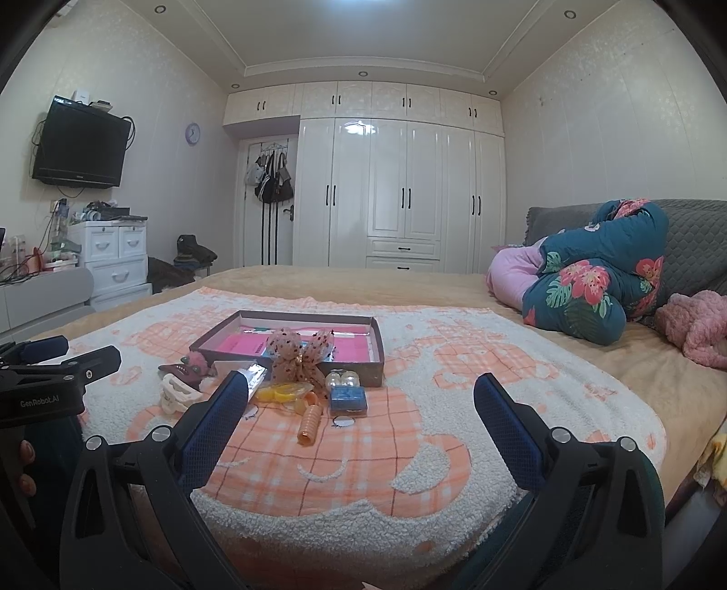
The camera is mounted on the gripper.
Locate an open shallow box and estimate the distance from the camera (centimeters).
column 359, row 363, 38.0 cm
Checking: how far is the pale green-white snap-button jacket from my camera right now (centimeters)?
No pale green-white snap-button jacket in view, so I can't say.
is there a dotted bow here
Yes
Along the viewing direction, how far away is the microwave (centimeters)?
No microwave in view, so I can't say.
